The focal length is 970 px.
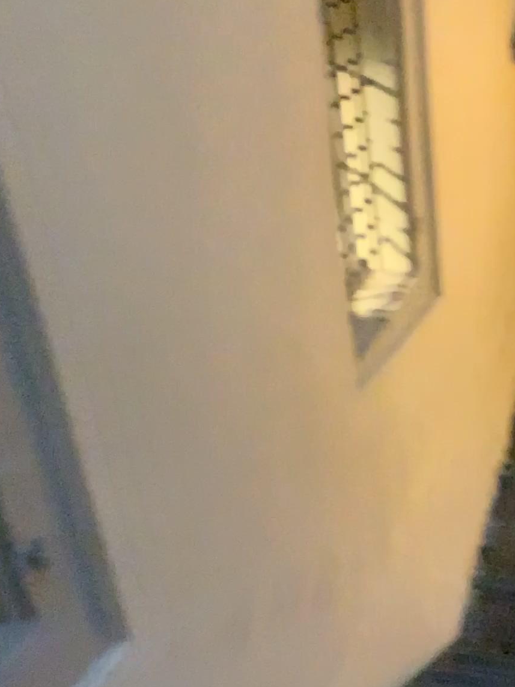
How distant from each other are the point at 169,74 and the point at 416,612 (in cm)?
264

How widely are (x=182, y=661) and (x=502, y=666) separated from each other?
2.06 m

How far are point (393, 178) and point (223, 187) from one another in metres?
1.70

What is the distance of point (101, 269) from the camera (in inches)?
70.1

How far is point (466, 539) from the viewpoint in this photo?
458 centimetres

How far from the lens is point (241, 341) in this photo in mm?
2325

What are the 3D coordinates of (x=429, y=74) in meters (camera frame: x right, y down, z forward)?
(0.67, -1.04, 3.76)

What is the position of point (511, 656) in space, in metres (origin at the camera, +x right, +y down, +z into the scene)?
(1.03, 1.27, 3.88)

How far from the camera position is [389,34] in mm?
3647

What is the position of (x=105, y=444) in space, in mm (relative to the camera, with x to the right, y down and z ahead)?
(-286, 191, 1832)

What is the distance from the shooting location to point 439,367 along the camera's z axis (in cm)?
407

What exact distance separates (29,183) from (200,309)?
0.62 metres

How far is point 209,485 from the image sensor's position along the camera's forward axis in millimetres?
2216

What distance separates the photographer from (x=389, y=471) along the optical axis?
11.4 feet

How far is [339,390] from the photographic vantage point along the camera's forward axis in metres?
2.97

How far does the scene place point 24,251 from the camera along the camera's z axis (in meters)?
1.61

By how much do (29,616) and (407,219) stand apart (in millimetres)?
2457

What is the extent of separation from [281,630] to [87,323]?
126 cm
